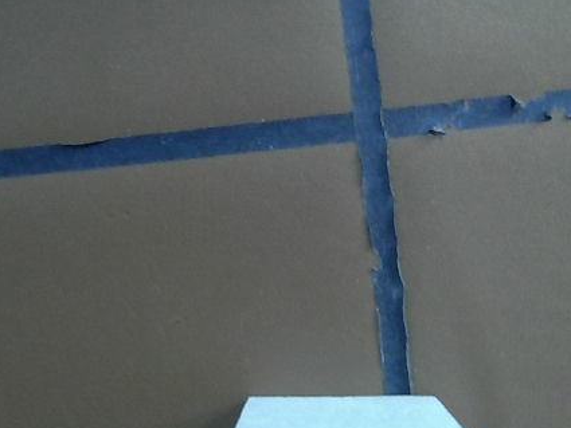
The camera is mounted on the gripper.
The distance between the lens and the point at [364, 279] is 8 inches.
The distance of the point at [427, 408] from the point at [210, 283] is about 3 inches.
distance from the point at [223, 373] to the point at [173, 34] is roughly 5 inches
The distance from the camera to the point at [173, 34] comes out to 8 inches.
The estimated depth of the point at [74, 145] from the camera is 8 inches.
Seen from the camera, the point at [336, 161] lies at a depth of 8 inches.
